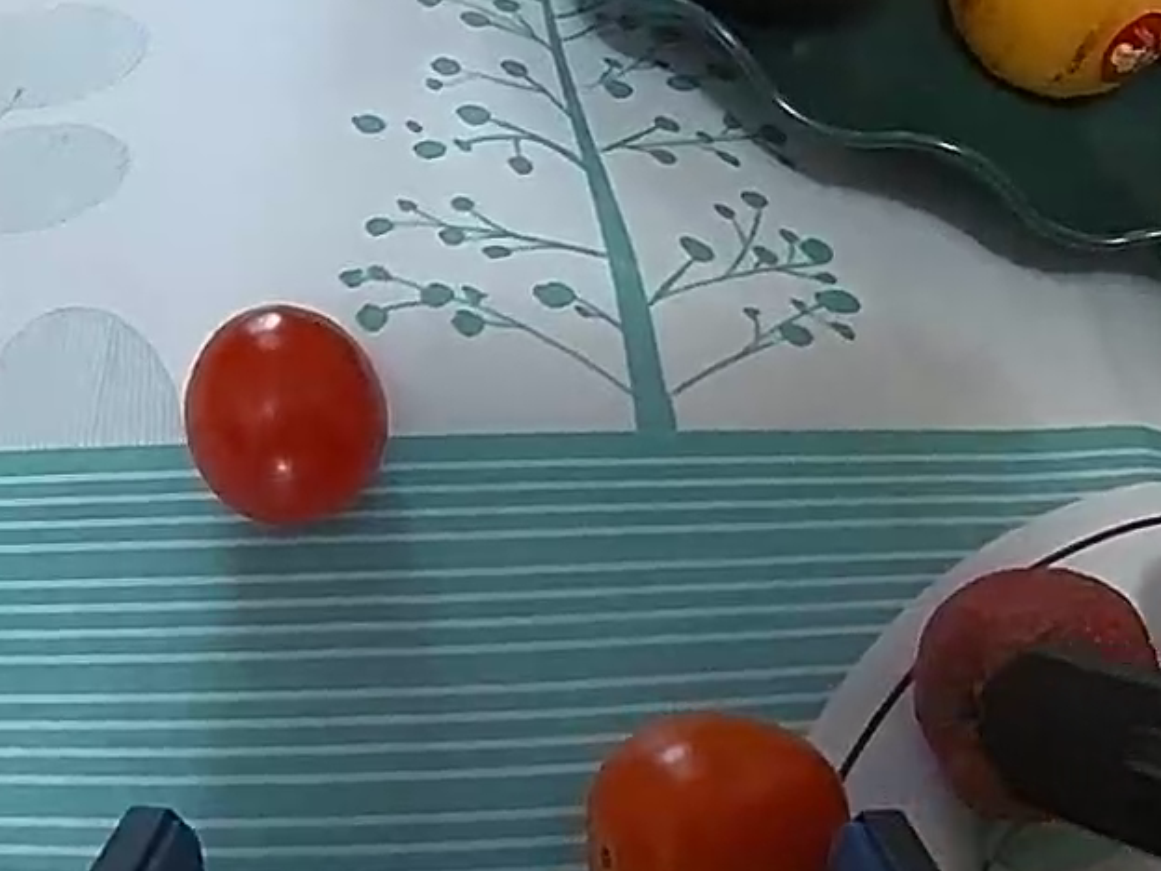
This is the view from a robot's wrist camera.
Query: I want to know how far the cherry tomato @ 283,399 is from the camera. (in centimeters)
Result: About 13.9cm.
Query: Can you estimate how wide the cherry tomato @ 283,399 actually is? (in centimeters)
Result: I'd put it at 2.5cm.
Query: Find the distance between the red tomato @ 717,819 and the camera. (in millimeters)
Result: It's 118mm away.
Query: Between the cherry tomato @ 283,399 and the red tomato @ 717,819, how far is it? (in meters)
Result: Just about 0.072m.
